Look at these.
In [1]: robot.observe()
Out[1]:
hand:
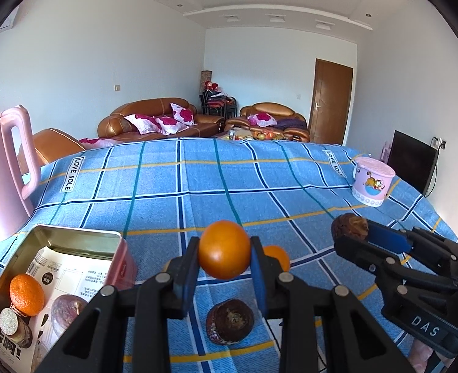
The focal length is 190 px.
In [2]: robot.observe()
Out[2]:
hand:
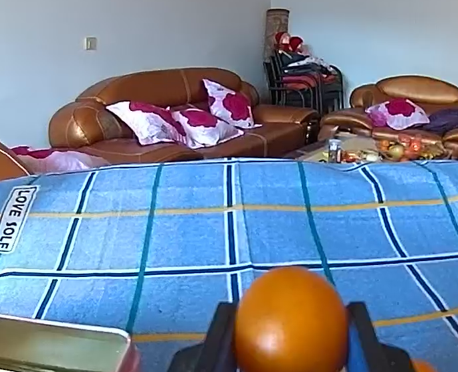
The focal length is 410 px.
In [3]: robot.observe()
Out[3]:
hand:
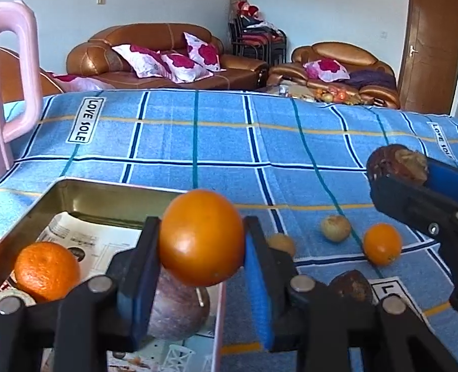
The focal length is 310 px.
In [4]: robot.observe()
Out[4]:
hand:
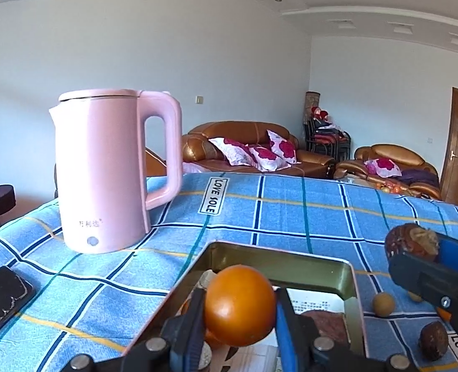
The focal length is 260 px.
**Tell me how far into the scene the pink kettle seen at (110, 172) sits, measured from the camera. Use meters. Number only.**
0.300

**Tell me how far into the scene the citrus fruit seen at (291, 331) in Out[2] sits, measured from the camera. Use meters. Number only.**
0.097

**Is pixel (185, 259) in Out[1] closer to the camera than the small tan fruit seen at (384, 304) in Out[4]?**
Yep.

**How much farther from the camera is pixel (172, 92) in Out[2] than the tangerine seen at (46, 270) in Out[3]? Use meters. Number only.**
2.773

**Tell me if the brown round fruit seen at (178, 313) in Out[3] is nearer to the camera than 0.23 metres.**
Yep.

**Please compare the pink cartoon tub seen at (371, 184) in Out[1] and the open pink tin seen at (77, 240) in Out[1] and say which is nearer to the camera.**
open pink tin

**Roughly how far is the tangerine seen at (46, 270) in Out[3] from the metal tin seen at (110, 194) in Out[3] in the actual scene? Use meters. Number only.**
0.096

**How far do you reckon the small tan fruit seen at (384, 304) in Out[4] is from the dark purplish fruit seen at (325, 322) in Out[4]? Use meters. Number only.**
0.109

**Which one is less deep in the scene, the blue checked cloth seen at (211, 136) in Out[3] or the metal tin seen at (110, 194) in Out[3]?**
metal tin

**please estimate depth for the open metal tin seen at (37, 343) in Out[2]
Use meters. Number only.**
0.213

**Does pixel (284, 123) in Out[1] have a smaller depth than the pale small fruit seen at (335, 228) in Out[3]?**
Nope.

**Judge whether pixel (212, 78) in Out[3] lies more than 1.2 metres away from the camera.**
Yep.

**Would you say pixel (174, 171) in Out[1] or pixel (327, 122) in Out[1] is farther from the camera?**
pixel (327, 122) in Out[1]

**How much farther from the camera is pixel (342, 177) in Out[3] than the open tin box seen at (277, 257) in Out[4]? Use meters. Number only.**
0.132

